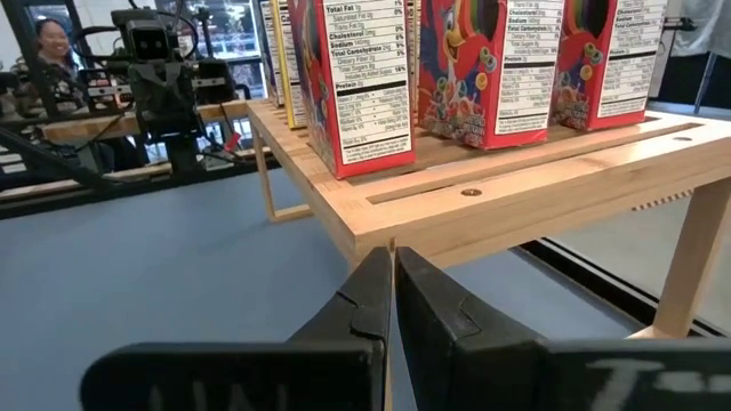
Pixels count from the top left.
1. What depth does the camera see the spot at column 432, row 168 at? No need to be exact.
About 193 mm.
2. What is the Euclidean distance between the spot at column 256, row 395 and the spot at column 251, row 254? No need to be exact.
About 451 mm.
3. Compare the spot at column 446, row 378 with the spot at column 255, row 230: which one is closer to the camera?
The spot at column 446, row 378.
